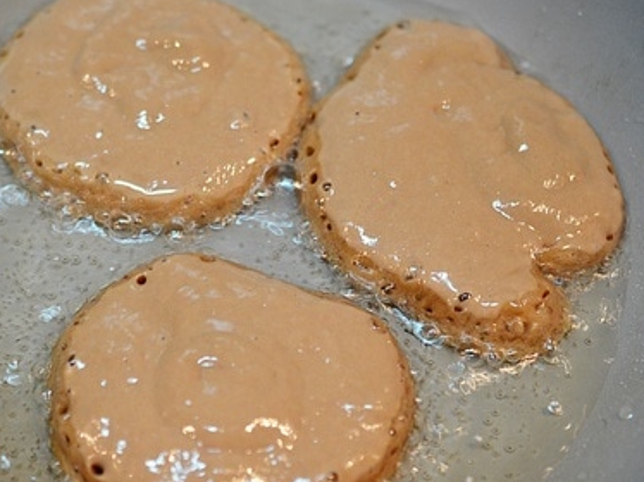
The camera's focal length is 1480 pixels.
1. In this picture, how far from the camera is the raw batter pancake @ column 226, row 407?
around 14.9 inches
